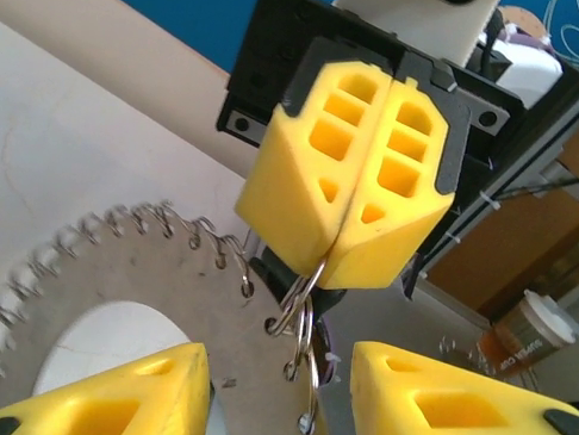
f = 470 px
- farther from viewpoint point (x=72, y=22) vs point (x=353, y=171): point (x=72, y=22)
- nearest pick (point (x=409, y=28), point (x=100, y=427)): point (x=100, y=427)
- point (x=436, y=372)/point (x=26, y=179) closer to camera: point (x=436, y=372)
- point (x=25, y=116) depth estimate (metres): 0.558
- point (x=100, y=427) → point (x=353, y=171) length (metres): 0.074
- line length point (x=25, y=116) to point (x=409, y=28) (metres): 0.545
